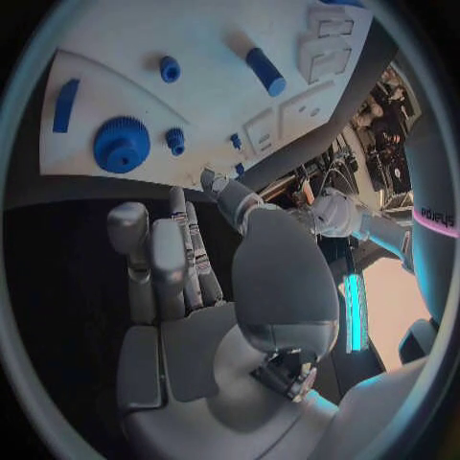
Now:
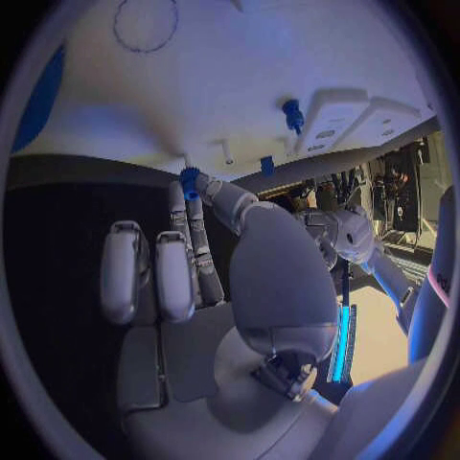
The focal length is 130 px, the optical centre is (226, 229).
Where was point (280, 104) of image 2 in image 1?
[228, 138]
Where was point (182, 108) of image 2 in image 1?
[184, 156]
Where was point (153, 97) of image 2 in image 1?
[171, 154]
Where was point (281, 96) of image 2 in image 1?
[226, 135]
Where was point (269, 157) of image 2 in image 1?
[240, 164]
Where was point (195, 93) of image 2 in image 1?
[188, 149]
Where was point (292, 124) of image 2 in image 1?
[235, 146]
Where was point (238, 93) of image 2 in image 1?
[206, 143]
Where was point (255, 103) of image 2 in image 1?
[216, 143]
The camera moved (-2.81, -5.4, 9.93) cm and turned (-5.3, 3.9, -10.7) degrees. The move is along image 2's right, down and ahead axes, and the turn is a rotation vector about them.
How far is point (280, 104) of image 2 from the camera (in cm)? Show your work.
Match in image 1: (228, 138)
Lens distortion: too large to triangulate
Depth ≈ 7.8 cm
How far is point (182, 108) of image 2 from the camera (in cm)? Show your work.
Match in image 1: (184, 156)
Lens distortion: too large to triangulate
Depth ≈ 7.2 cm
